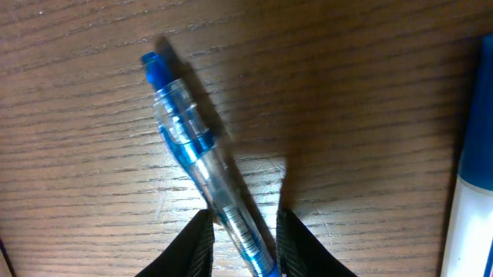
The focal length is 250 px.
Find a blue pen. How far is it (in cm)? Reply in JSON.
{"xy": [189, 138], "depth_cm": 8.0}
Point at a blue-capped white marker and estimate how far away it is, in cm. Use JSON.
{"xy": [467, 258], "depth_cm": 7.6}
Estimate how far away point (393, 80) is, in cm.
7.0
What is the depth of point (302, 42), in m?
0.070
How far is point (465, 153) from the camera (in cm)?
6.9
